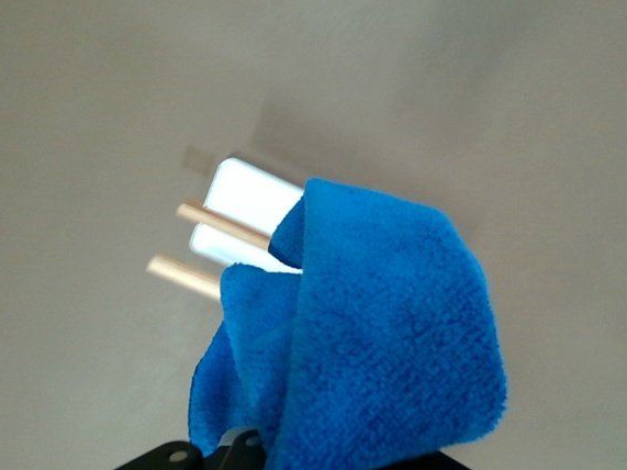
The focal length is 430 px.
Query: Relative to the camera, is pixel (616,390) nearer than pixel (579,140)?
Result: no
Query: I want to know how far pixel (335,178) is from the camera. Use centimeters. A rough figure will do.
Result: 43 centimeters
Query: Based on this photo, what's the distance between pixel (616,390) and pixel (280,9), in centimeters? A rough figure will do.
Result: 56 centimeters
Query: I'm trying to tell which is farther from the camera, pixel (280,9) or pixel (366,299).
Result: pixel (280,9)
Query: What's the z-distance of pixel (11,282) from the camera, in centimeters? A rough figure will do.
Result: 49 centimeters
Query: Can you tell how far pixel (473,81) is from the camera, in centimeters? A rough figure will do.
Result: 40 centimeters
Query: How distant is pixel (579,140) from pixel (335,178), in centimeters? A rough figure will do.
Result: 24 centimeters
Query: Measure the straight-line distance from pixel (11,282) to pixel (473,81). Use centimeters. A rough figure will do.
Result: 54 centimeters
